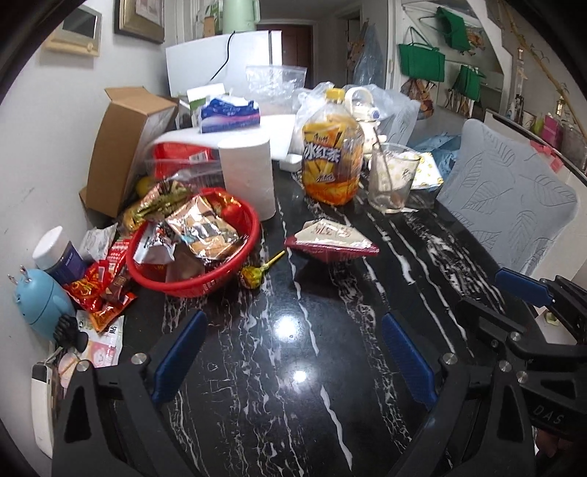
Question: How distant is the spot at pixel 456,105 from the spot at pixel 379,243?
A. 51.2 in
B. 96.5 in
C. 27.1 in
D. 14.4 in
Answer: B

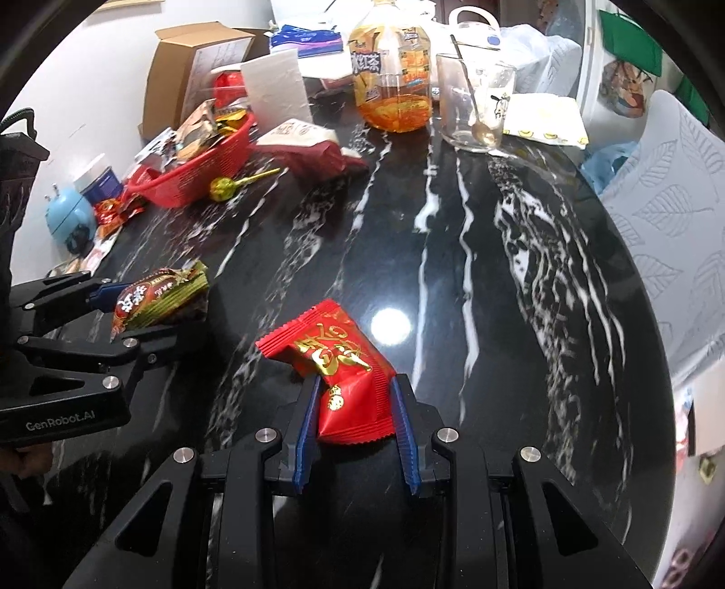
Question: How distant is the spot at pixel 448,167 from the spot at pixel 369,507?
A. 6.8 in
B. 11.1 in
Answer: B

